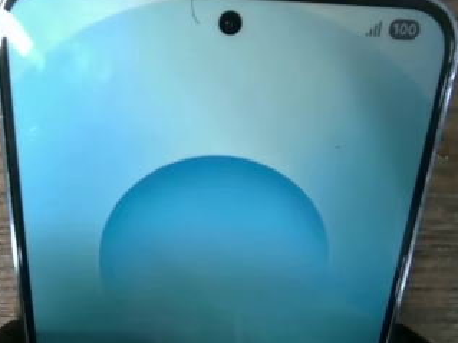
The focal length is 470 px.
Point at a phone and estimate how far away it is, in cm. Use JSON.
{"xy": [223, 108], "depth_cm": 7.1}
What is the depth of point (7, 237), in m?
0.088
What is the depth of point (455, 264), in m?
0.094
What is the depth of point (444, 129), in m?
0.084
